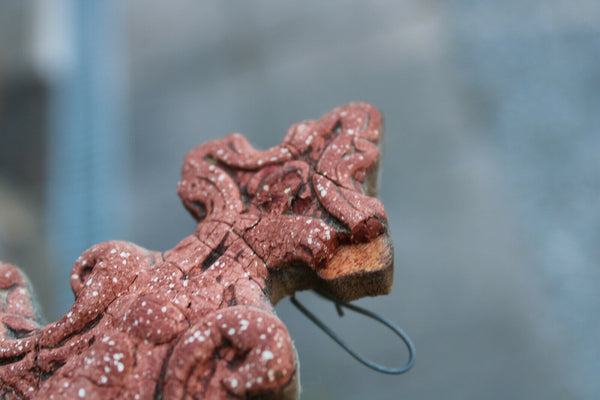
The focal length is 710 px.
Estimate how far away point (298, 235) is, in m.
0.12
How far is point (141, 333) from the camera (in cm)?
10.9
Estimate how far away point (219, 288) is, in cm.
11.4
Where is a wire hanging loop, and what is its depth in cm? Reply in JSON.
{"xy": [347, 346], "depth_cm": 14.4}
